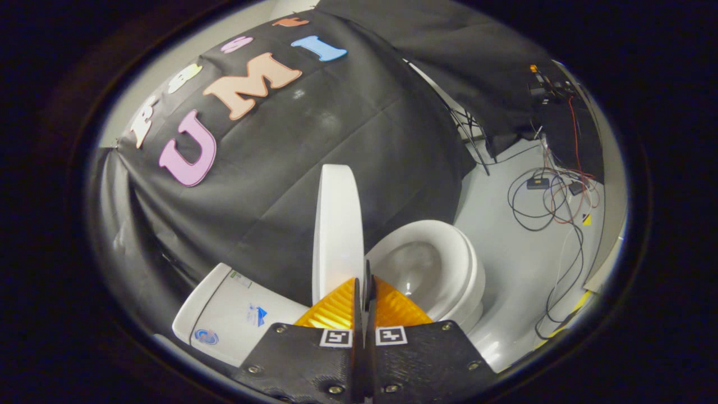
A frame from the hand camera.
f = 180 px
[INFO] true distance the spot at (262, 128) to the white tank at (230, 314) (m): 0.682
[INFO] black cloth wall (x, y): (280, 168)
